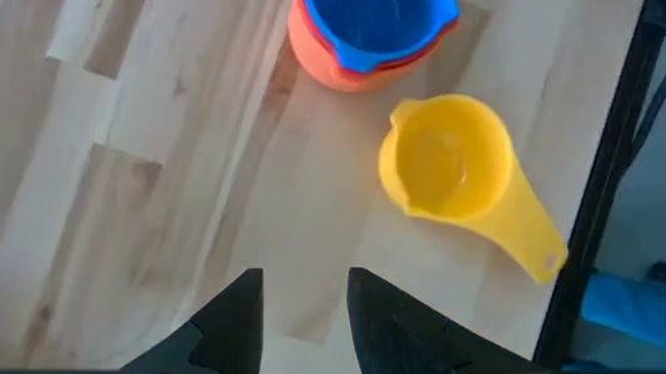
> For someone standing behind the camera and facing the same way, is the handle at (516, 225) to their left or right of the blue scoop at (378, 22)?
right
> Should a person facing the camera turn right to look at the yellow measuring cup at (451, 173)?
no
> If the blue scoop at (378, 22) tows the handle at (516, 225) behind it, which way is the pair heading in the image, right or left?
left
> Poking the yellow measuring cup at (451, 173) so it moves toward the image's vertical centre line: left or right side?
right
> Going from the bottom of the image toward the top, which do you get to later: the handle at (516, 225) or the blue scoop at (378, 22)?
the blue scoop
